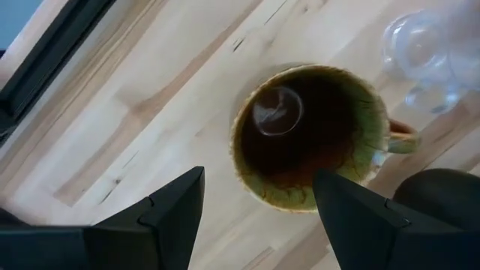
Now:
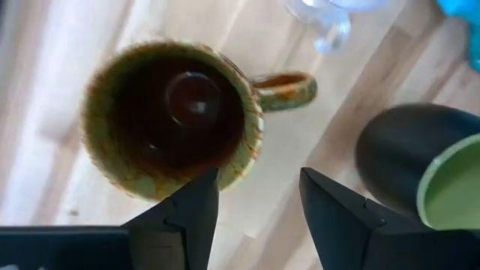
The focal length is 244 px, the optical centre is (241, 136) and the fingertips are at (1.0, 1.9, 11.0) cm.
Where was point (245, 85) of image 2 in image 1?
[385, 125]
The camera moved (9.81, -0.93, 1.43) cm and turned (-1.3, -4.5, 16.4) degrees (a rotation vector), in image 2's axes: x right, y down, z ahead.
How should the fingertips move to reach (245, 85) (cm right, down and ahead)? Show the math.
Match in image 1: (385, 125)
Lens distortion: small
With the camera's turn undone = (385, 125) rotated by (1.3, 4.5, -16.4) degrees = (402, 74)
Shift in x = 402 - 245 = 157 px
Pixels from centre = 402 - 241 = 161 px
Depth = (focal length * move right - pixels from centre * move ahead) / shift = (244 * 9.81 - 161 * 1.43) / 157 = (2393.64 - 230.23) / 157 = 2163.41 / 157 = 13.8 cm
Right of the camera = (x - centre x) * depth / focal length = (245 - 241) * 13.8 / 244 = 0.2 cm
Down from the camera = (y - centre y) * depth / focal length = (85 - 136) * 13.8 / 244 = -2.9 cm
Offset = (right, down, depth) - fingertips = (0.2, -2.9, 13.8) - (1.0, 1.9, 11.0) = (-0.8, -4.8, 2.8) cm
Between the fingers? no
